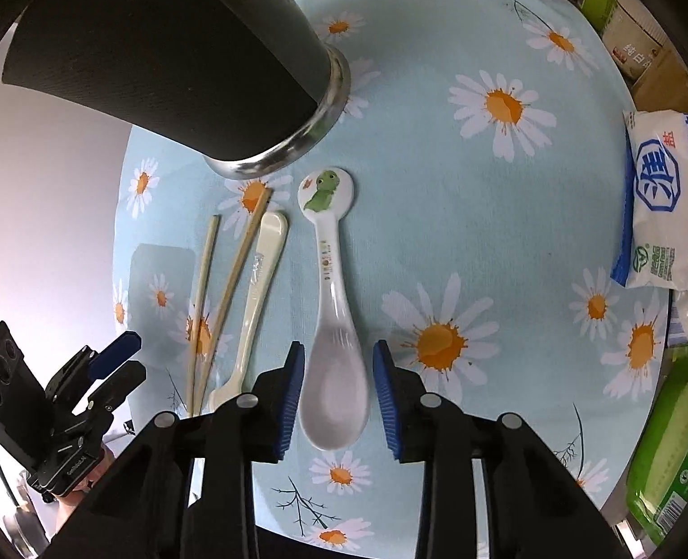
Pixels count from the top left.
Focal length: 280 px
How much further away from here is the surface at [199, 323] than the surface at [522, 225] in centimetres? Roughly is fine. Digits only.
6
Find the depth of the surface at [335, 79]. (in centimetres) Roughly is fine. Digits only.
13
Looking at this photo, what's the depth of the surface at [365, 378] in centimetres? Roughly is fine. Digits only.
13
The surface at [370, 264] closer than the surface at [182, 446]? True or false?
false
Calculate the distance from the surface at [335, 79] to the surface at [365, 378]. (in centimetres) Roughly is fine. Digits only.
16
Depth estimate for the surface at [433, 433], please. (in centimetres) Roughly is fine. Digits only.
7
